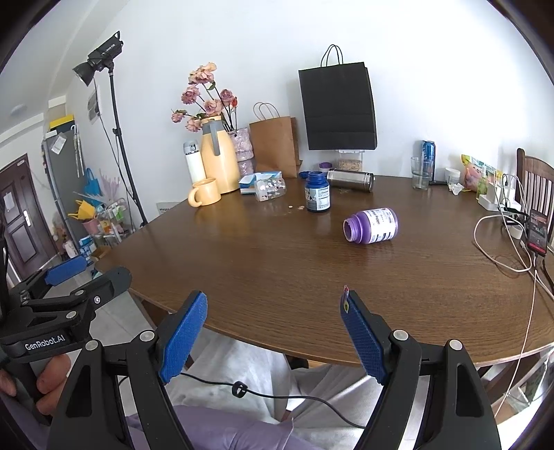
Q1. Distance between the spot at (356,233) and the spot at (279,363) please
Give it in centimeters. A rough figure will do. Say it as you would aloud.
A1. thirty centimetres

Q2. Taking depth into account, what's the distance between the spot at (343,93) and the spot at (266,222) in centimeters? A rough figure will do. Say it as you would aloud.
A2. fifty-one centimetres

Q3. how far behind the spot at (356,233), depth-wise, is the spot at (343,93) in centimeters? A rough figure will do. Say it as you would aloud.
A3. twenty-two centimetres

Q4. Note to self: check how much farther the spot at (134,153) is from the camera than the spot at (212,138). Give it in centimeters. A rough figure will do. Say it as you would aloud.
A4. fifty-eight centimetres

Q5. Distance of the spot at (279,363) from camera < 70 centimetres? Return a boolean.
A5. true

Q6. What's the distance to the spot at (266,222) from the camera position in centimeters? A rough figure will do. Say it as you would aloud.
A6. fifty-three centimetres

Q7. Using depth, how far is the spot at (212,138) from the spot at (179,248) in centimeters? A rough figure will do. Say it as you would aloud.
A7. forty-four centimetres

